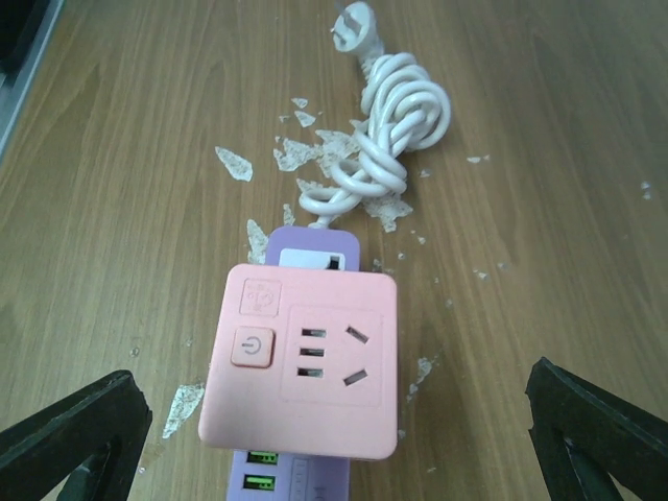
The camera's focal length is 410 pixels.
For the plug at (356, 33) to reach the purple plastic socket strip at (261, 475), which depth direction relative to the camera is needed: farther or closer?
closer
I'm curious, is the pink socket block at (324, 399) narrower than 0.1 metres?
yes
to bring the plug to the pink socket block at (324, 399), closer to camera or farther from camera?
closer
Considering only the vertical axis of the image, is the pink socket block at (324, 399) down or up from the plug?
down
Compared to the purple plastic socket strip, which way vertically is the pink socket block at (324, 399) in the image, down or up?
up
